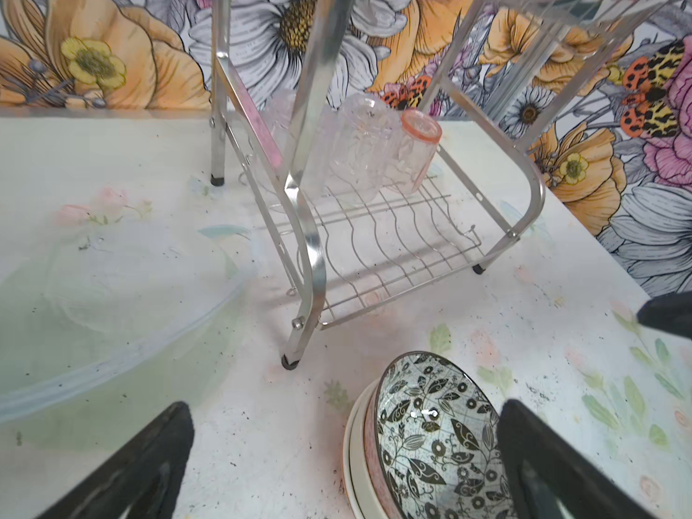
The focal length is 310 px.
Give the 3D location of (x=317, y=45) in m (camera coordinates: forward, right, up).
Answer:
(0.147, -0.014, 0.097)

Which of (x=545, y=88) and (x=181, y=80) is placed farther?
(x=545, y=88)

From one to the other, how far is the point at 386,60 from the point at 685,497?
27.70 inches

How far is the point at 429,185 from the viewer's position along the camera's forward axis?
1.807 feet

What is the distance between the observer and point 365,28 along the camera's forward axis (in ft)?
1.62

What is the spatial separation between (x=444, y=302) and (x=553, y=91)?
2.080ft

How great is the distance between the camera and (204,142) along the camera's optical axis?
42.2 cm

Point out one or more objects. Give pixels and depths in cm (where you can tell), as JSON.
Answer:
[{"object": "pink-rimmed bowl", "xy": [368, 456], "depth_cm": 19.9}, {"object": "two-tier chrome wire dish rack", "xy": [313, 243]}, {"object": "translucent pinkish cup", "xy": [417, 150], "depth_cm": 38.0}]

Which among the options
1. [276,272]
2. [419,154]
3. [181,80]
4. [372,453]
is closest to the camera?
[372,453]

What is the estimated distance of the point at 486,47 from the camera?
65.4cm

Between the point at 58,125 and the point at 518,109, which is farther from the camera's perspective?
the point at 518,109

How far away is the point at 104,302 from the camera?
279 mm

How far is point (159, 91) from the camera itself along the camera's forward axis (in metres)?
0.43

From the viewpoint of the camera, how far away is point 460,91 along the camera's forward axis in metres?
0.42

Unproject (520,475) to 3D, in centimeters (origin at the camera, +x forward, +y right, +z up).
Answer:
(8.9, 4.7, -5.5)

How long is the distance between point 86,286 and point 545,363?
51.9cm

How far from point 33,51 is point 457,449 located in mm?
572

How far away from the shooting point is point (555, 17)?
0.712 ft
